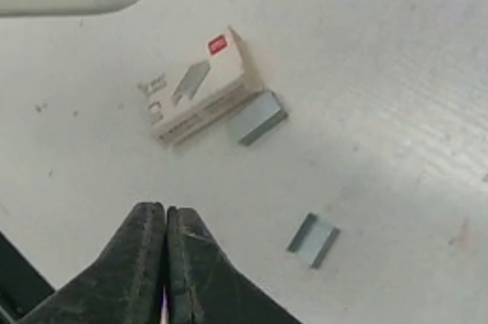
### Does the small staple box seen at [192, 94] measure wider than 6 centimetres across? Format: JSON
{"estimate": false}

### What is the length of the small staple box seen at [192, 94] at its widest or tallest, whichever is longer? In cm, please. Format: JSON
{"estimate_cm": 5.2}

